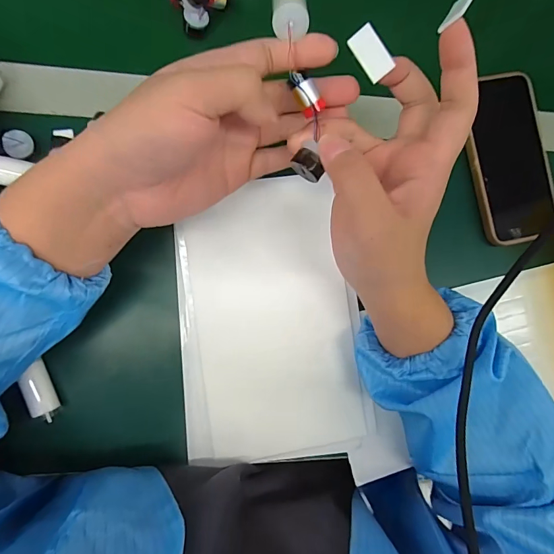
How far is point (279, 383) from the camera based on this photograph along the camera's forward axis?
12.82 inches

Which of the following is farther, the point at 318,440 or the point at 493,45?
the point at 493,45

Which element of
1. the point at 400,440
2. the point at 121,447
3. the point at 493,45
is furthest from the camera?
the point at 493,45

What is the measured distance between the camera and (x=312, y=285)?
32.8 centimetres

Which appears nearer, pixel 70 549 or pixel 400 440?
pixel 70 549

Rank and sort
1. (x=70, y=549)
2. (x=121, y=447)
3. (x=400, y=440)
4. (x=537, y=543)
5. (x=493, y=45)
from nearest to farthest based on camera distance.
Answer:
(x=70, y=549)
(x=537, y=543)
(x=121, y=447)
(x=400, y=440)
(x=493, y=45)

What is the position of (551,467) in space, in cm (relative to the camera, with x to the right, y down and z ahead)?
(18.7, 13.0, 25.3)

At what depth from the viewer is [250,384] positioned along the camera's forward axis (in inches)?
12.70

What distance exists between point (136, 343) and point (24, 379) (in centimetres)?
8.2

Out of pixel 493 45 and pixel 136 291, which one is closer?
pixel 136 291

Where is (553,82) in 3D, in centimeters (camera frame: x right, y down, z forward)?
(43.7, -30.6, 58.6)

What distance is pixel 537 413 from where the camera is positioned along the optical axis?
258 mm

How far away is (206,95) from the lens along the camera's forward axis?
0.592ft

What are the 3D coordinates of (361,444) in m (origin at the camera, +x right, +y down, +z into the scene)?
(0.075, 0.150, 0.333)

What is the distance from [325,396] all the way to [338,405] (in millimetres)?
15

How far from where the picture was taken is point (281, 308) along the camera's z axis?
1.081 ft

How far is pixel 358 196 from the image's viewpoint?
0.206 m

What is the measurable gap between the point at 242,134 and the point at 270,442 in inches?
9.79

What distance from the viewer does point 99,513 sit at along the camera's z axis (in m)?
0.211

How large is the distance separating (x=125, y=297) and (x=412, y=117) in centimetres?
25.6

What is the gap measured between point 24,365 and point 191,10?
312mm

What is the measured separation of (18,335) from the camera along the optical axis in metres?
0.222

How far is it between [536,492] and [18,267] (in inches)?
14.03
